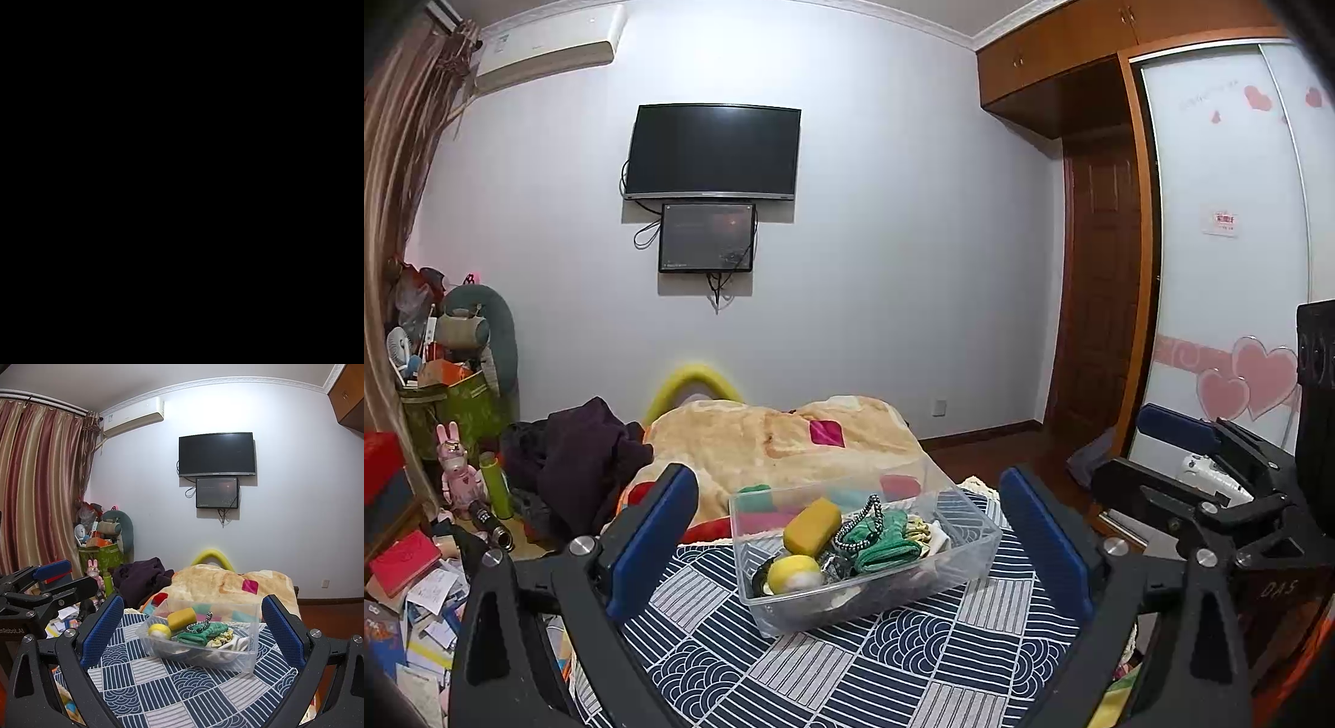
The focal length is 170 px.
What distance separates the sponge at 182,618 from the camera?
Looks like 35.2 centimetres.
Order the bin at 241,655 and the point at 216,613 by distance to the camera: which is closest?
The bin at 241,655, by the look of it.
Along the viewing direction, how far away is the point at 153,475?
That's 173.2 centimetres.
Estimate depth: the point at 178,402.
The depth is 146.7 centimetres.
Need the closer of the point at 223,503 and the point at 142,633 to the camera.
The point at 142,633 is closer.
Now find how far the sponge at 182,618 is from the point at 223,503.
Best guess: 130.2 centimetres.
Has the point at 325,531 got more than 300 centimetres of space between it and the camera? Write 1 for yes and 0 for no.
0
